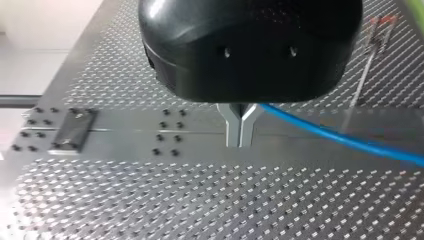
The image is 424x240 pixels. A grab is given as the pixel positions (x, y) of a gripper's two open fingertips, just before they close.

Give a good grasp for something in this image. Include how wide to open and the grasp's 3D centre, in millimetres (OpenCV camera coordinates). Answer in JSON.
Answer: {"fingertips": [[358, 45], [402, 28]], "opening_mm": 85, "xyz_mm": [242, -135, 445]}

